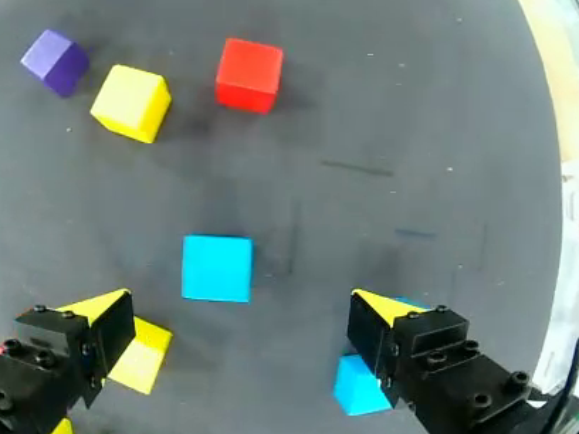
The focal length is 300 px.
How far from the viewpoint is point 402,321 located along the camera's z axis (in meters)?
0.076

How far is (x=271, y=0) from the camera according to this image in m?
0.173

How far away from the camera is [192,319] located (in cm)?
15.7

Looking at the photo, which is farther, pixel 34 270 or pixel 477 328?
pixel 477 328

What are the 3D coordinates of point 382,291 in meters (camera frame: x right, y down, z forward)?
(0.061, 0.049, 0.184)

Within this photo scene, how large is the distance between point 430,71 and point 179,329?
25.5cm

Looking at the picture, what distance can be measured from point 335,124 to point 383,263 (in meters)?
0.093

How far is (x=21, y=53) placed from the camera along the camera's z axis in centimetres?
12.9

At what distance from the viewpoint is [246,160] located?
0.546 feet

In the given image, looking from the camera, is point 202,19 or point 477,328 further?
point 477,328

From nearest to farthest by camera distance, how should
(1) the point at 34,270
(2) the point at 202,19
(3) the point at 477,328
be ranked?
(1) the point at 34,270 < (2) the point at 202,19 < (3) the point at 477,328

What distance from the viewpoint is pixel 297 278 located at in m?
0.172

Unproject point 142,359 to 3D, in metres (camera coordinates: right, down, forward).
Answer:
(-0.069, 0.072, 0.122)

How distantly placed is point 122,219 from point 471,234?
0.242 metres

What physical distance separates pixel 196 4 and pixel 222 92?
0.084 m

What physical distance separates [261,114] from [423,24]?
0.573 feet

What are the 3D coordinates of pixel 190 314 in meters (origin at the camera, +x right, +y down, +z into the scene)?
(-0.054, 0.056, 0.157)

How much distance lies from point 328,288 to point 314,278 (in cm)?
1.1

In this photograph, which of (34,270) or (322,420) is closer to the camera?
(34,270)

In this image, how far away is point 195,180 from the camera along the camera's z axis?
0.160 meters

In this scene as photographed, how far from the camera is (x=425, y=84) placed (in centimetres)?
19.8

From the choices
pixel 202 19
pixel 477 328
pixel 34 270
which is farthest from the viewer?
pixel 477 328

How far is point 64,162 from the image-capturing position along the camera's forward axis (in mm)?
141
